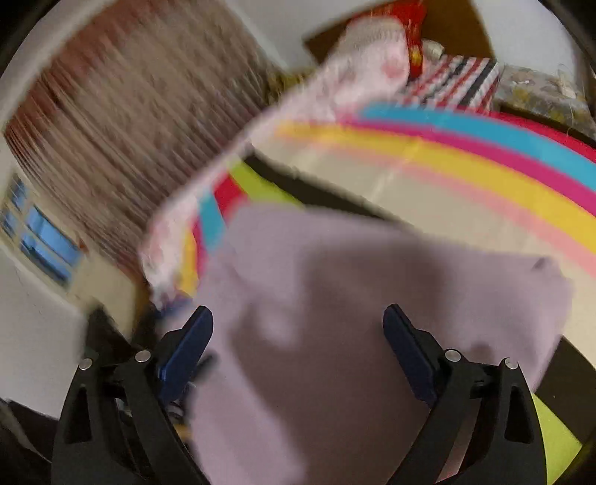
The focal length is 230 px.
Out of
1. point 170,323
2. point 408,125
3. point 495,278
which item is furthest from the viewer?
point 408,125

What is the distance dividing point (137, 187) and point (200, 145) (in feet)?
2.187

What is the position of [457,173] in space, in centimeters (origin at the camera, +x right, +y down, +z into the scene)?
(17.2, -8.0, 19.8)

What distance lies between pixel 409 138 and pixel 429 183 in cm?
10.7

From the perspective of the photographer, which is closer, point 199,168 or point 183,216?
point 183,216

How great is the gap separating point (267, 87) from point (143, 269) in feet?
6.270

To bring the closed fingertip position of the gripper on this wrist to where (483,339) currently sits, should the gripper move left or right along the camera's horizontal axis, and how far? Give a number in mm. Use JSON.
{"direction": "right", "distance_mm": 114}

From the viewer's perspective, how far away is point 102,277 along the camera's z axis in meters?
1.566

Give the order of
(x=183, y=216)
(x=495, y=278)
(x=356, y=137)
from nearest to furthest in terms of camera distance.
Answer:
(x=495, y=278) < (x=356, y=137) < (x=183, y=216)

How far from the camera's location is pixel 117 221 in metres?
1.540

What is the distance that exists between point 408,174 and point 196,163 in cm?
195.2

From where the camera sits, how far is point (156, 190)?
5.467 ft

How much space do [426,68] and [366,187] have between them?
108.9 cm

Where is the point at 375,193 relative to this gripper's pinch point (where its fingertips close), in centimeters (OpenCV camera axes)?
(8.6, -9.8, 12.0)

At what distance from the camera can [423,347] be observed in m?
0.076

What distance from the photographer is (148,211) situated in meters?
1.681

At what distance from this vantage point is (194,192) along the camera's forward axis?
0.855 metres

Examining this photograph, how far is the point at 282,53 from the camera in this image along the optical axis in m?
1.706

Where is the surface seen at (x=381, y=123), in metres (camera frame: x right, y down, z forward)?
(0.142, -0.213, 0.338)

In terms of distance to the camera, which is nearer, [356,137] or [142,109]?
[356,137]

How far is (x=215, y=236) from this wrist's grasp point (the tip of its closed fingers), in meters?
0.326

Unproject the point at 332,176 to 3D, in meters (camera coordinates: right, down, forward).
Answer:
(0.047, -0.101, 0.317)

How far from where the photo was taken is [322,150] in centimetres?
37.9

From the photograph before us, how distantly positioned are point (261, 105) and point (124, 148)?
1.319 metres

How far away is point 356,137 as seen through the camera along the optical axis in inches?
13.81

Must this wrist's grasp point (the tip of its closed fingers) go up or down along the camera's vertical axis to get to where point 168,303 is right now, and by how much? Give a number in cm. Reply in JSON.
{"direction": "down", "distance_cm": 3.7}

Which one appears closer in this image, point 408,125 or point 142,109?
point 408,125
